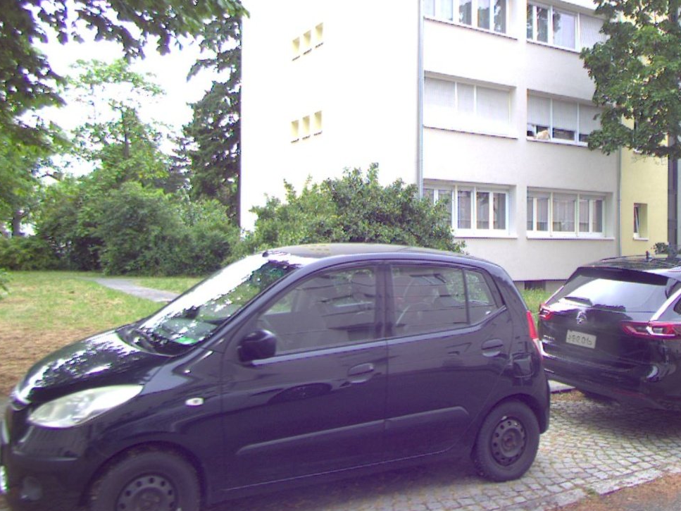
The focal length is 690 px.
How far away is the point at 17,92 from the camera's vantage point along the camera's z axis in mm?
10235

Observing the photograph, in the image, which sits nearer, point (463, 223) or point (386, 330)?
point (386, 330)

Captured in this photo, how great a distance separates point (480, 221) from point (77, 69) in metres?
29.0

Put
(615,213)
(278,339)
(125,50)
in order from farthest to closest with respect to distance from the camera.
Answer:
(615,213) → (125,50) → (278,339)

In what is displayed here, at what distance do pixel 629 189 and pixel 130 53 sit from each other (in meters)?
17.7

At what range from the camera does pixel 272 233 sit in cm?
1782

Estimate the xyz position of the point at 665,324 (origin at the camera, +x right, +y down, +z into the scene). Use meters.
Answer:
(2.65, 0.54, 5.45)

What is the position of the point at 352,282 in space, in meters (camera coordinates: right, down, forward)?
(0.08, 0.17, 4.47)

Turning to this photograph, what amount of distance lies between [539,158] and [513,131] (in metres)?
1.22

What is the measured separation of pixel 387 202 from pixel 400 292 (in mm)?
10298

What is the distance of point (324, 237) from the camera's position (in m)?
15.1

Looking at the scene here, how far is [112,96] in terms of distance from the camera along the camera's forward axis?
37.7 m

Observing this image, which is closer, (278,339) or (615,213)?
(278,339)

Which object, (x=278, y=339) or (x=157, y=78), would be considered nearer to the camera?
(x=278, y=339)

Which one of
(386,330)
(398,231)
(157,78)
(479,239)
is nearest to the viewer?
(386,330)

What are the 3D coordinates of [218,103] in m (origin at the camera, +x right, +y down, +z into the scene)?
(-7.56, -9.20, 44.03)

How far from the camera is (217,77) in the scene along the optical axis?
4509 centimetres

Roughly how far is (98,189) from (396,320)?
29.7m

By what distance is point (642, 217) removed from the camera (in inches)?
882

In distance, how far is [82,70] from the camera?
40.4 m

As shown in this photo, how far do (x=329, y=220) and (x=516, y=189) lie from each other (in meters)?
6.91

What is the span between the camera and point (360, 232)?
15178 millimetres

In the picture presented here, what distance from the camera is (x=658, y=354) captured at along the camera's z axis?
543 centimetres
